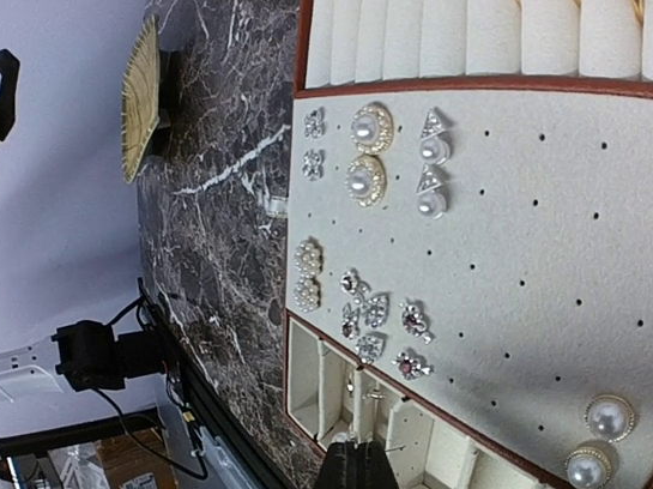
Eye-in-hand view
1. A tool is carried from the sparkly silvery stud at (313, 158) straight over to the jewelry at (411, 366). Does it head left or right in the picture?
right
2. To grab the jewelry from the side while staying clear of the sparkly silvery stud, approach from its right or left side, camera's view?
right
